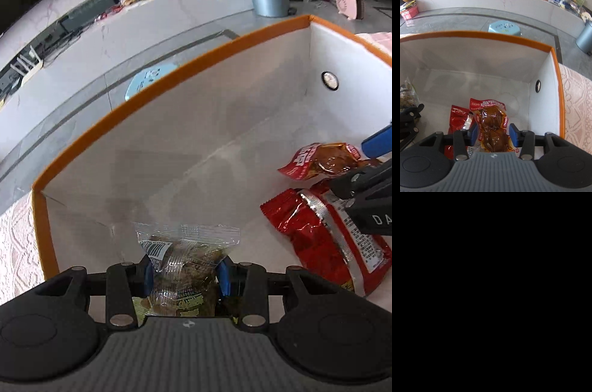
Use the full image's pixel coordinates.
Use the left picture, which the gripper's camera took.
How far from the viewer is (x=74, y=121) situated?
1.055m

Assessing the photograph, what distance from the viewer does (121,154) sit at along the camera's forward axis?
0.555 feet

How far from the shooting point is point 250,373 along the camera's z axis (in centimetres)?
4.0

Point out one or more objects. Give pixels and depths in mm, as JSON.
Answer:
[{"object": "red foil packet", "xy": [322, 241], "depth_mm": 148}]

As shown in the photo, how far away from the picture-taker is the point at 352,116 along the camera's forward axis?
0.186 m

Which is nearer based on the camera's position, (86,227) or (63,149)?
(86,227)

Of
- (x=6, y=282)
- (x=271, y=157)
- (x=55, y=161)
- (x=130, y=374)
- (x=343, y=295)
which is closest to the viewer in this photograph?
(x=130, y=374)

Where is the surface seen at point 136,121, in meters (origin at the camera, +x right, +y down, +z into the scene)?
(-0.043, -0.055, 0.154)

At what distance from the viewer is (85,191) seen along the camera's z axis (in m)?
0.176

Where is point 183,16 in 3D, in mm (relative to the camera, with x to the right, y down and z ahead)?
(-61, -1083, 1033)

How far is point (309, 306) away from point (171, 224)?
6.62 inches

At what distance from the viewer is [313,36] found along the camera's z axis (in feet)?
0.504

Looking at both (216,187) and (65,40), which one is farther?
(65,40)

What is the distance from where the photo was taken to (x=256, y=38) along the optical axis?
0.144 meters

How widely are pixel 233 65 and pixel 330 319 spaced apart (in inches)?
6.89

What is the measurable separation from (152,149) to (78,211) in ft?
0.287

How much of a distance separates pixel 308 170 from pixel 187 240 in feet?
0.360

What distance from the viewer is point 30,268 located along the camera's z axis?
0.832 feet
